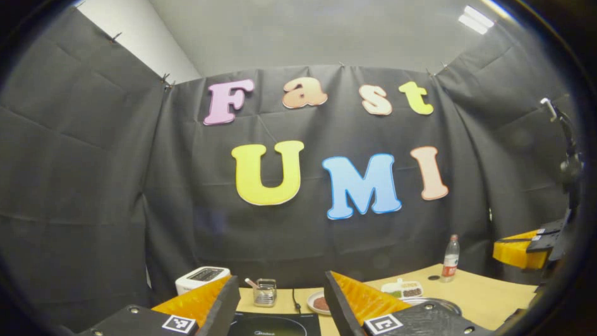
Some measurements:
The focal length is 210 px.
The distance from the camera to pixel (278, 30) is 79.8in.
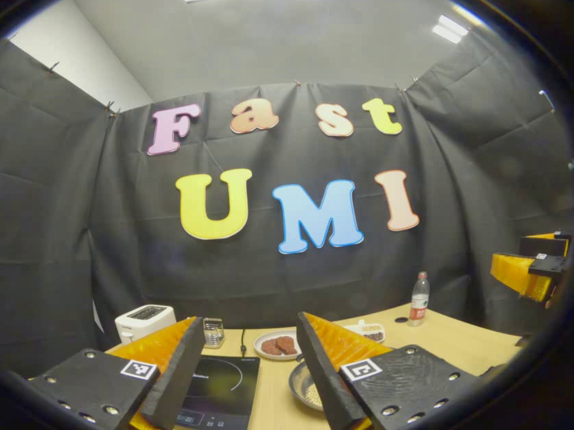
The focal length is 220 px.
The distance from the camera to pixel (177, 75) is 78.8in.
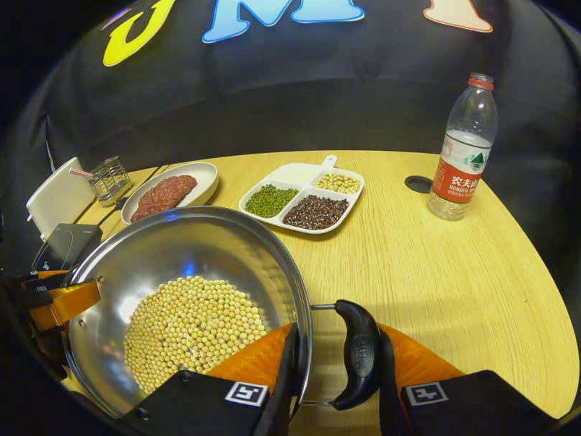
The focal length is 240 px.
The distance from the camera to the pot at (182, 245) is 9.8in.
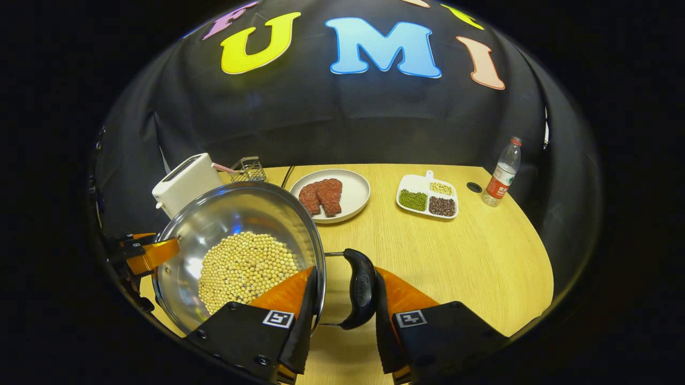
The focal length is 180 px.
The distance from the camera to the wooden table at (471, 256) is 10.4in.
